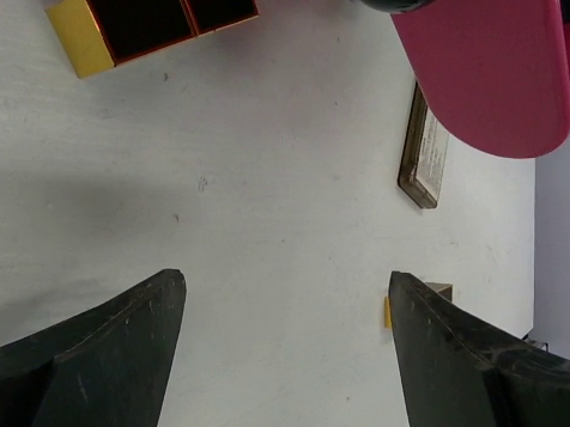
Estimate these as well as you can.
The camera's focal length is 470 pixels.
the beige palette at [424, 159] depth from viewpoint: 35.4 cm
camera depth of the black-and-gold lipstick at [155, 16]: 15.9 cm
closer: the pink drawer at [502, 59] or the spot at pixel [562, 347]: The pink drawer at [502, 59]
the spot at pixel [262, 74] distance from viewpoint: 23.2 cm
